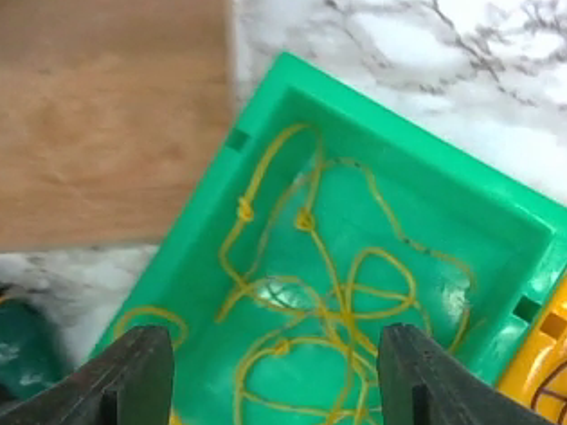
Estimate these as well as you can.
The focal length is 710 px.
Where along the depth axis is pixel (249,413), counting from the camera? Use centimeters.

Pixel (249,413) sits about 30.6 cm away.

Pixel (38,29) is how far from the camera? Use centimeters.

34.5 cm or so.

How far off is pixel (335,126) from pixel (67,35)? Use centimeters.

The distance is about 15.6 cm.

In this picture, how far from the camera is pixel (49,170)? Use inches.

Somewhere near 13.1 in.

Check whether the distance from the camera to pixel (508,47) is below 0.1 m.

no

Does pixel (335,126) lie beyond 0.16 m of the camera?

yes

